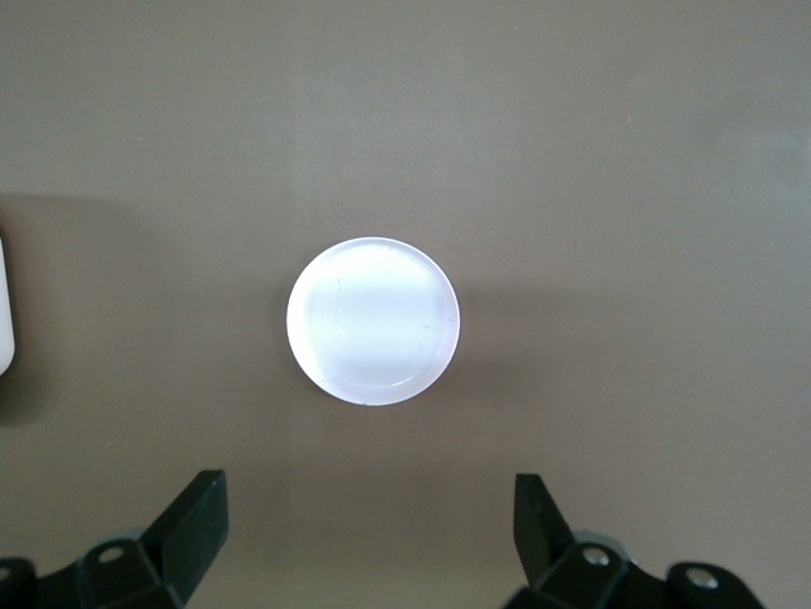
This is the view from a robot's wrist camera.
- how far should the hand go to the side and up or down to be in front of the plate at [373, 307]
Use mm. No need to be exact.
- 25 mm to the left; 15 mm up
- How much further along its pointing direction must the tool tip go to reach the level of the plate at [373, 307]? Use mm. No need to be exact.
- approx. 381 mm
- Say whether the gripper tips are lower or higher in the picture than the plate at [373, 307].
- lower
